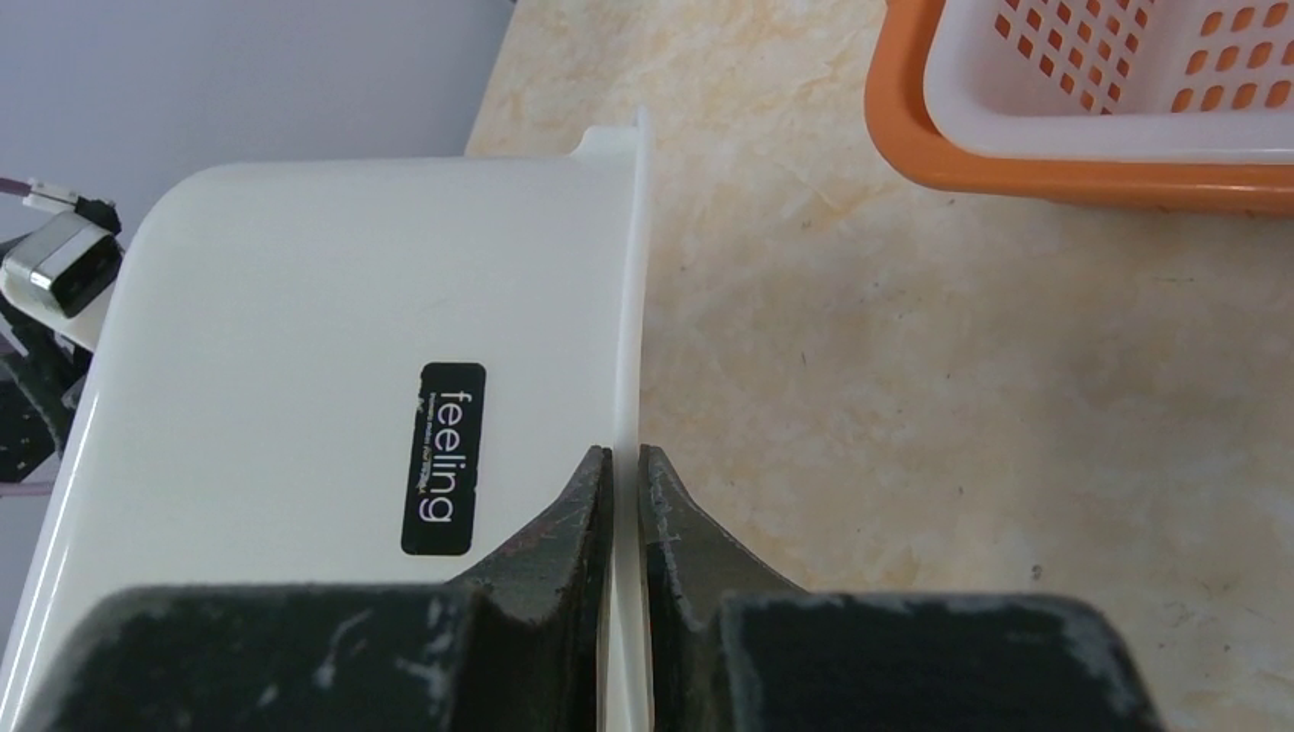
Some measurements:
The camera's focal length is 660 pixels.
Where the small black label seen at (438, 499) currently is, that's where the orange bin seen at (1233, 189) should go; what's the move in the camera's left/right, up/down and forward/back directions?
19.7 centimetres left; 7.6 centimetres down; 1.3 centimetres back.
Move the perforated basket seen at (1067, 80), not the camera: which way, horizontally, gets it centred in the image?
Left.
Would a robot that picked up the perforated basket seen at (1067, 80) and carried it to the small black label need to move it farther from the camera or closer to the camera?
Closer.
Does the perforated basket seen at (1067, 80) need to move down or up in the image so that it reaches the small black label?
Down.
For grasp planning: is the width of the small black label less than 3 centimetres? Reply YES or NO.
YES.
